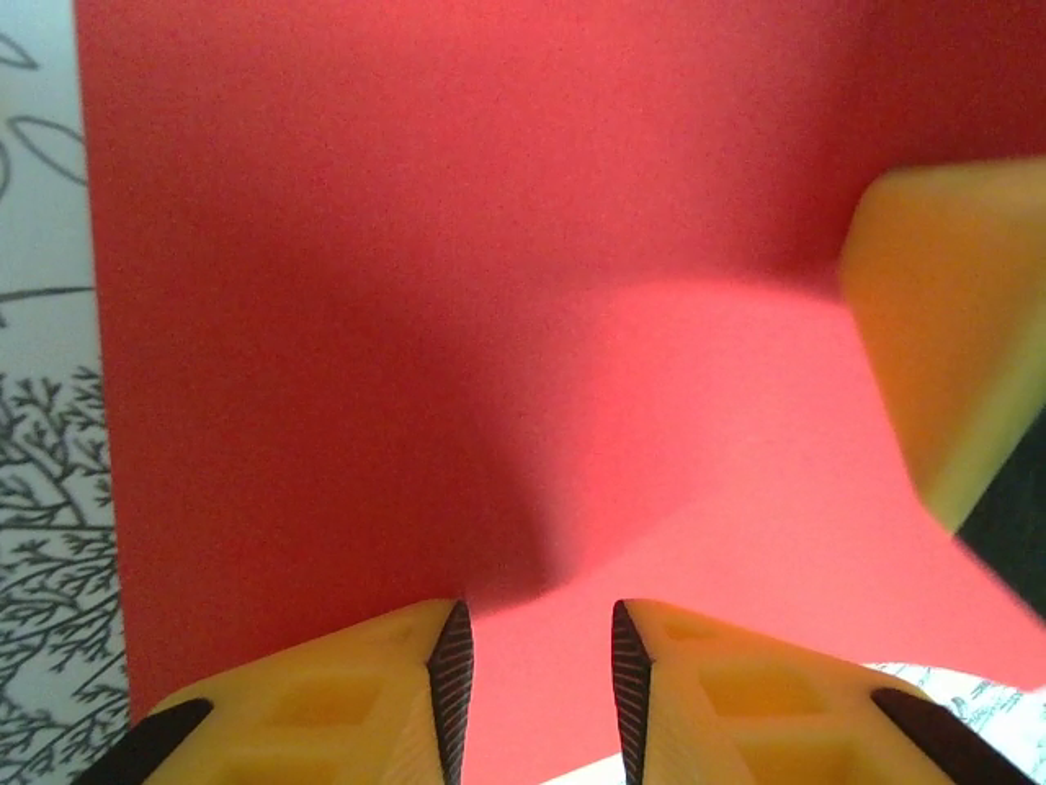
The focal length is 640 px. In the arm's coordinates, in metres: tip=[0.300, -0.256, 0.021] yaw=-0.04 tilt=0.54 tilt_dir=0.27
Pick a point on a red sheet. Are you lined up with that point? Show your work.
Red sheet: pixel (474, 318)
Where the gripper would land: (521, 606)
Offset right in the picture ≈ -0.007 m
Offset up in the picture ≈ 0.046 m
Picture right, in the arm's axes = (cos(yaw), sin(yaw)) = (cos(-0.04), sin(-0.04)) = (0.999, -0.040)
Picture up, in the arm's axes = (-sin(yaw), cos(yaw)) = (0.040, 0.999)
Move = offset right × picture right + offset up × picture up = -0.007 × (0.999, -0.040) + 0.046 × (0.040, 0.999) = (-0.005, 0.046) m
New position = tip + move = (0.300, -0.256) + (-0.005, 0.046) = (0.295, -0.210) m
Distance to move = √((-0.005)² + 0.046²) = 0.046 m
Lined up (within 0.02 m)? 0.046 ≥ 0.02, so no
